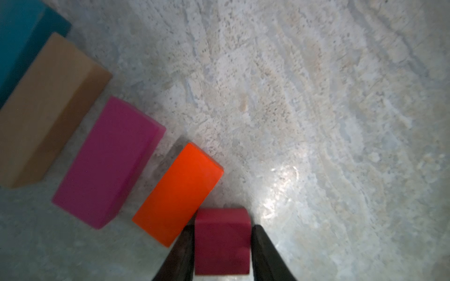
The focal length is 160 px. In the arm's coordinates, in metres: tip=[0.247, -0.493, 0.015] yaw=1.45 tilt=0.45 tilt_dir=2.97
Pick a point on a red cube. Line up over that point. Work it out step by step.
Red cube: pixel (223, 241)
Going straight down, the gripper lands at: (222, 232)
Offset right in the picture ≈ 0.000 m
Offset up in the picture ≈ 0.003 m
Picture right, in the arm's axes = (cos(yaw), sin(yaw)) = (cos(1.45), sin(1.45)) = (0.121, 0.993)
Picture up, in the arm's axes = (-sin(yaw), cos(yaw)) = (-0.993, 0.121)
Move = offset right * picture right + offset up * picture up = 0.000 * (0.121, 0.993) + 0.003 * (-0.993, 0.121) = (-0.003, 0.000) m
New position = tip + move = (0.247, -0.493) + (-0.003, 0.000) = (0.244, -0.493) m
Distance to move = sqrt((-0.003)^2 + 0.000^2) = 0.003 m
Lined up before moving (within 0.02 m)? 0.003 < 0.02, so yes
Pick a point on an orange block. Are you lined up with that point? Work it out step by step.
Orange block: pixel (178, 192)
Going straight down, the gripper lands at: (222, 232)
Offset right in the picture ≈ -0.022 m
Offset up in the picture ≈ 0.026 m
Picture right, in the arm's axes = (cos(yaw), sin(yaw)) = (cos(1.45), sin(1.45)) = (0.121, 0.993)
Picture up, in the arm's axes = (-sin(yaw), cos(yaw)) = (-0.993, 0.121)
Move = offset right * picture right + offset up * picture up = -0.022 * (0.121, 0.993) + 0.026 * (-0.993, 0.121) = (-0.028, -0.019) m
New position = tip + move = (0.247, -0.493) + (-0.028, -0.019) = (0.219, -0.512) m
Distance to move = sqrt((-0.028)^2 + (-0.019)^2) = 0.034 m
Lined up (within 0.02 m)? 0.034 >= 0.02, so no
